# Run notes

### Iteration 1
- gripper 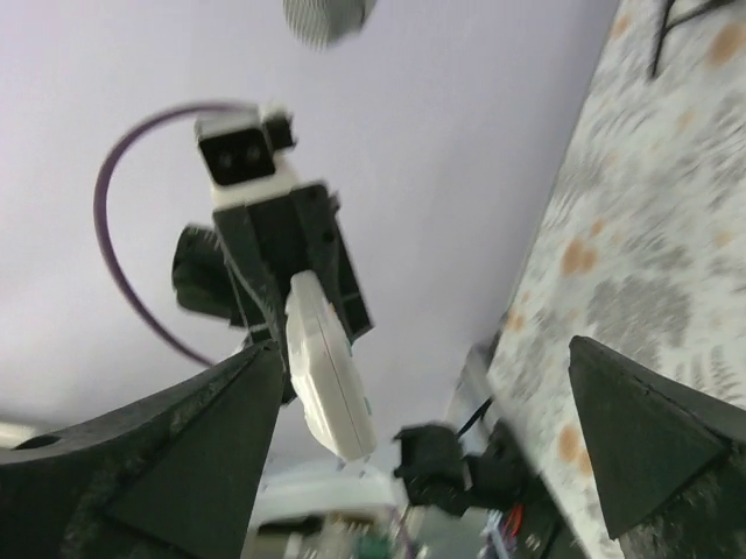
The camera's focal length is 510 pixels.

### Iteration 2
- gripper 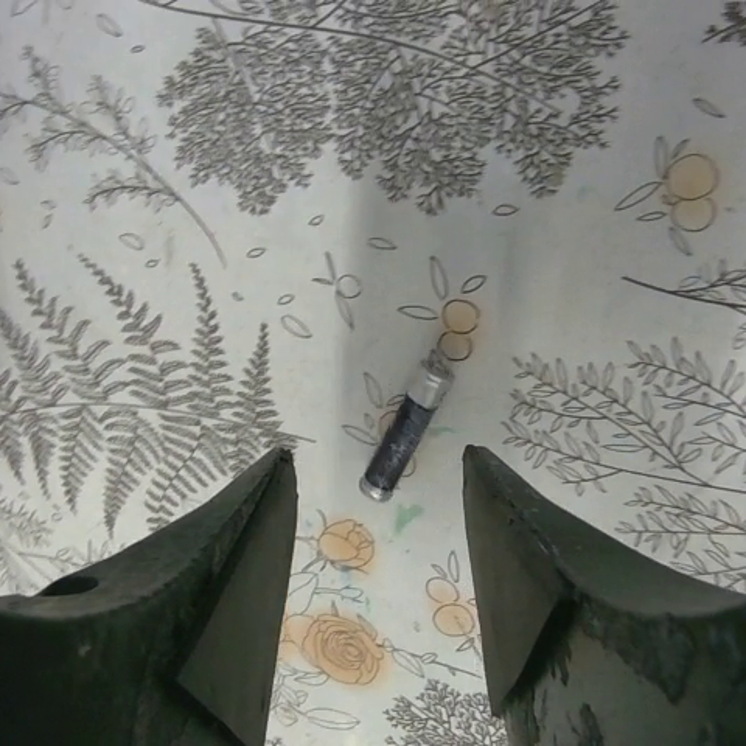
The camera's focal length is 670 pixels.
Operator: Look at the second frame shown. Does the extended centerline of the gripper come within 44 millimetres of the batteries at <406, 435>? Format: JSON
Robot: {"estimate": true}
